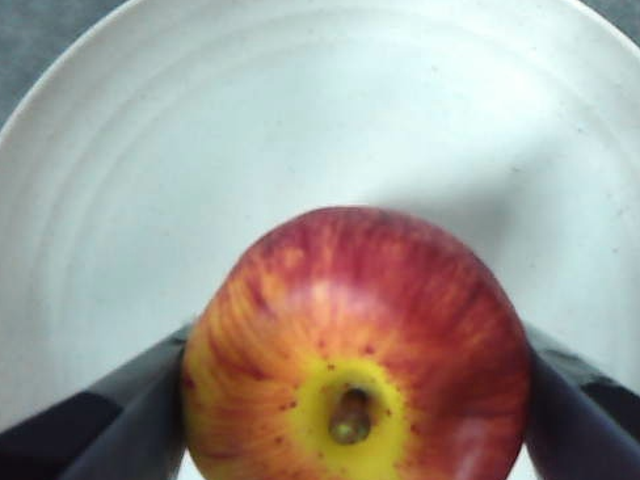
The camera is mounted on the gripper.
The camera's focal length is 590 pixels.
pixel x=306, y=358-to-pixel x=80, y=344 depth gap ... 2.9 in
the apple near x=354, y=363 distance to camera ... 3.9 in
range to pixel x=177, y=251 ... 6.9 in
the plate near x=361, y=95 depth value ... 6.8 in
closer to camera (pixel x=235, y=455 vs pixel x=407, y=211) ... Pixel x=235, y=455
